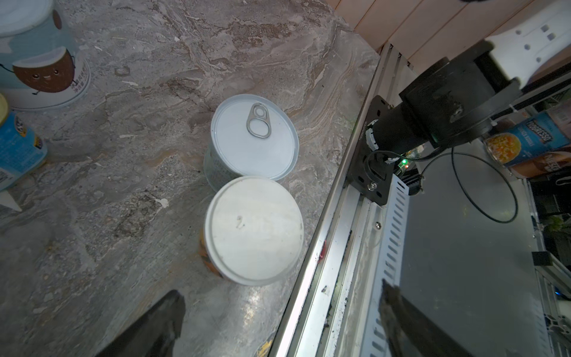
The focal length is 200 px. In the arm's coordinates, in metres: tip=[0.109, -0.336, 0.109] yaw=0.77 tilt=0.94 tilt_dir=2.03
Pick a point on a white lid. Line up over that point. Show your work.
White lid: at (254, 221)
Spot straight below the gripper: (232, 289)
Error right in the image: about -0.006 m (measured parallel to the ground, though from here the point appears right of the landing spot)
Error up in the image: about 0.040 m
Image right, in the arm's axes = (cos(yaw), sin(yaw)) = (cos(0.77), sin(0.77)) = (0.718, 0.696)
Image up, in the arm's axes = (-sin(yaw), cos(yaw)) = (-0.696, 0.718)
Move = error right * image right + error up * image up = -0.006 * (0.718, 0.696) + 0.040 * (-0.696, 0.718) = (-0.032, 0.025) m
Target = tip + move = (0.109, -0.336) + (-0.032, 0.025) = (0.077, -0.311) m
Length of the move = sqrt((-0.032)^2 + 0.025^2) = 0.041 m
Lined up already (within 0.02 m)? 0.041 >= 0.02, so no
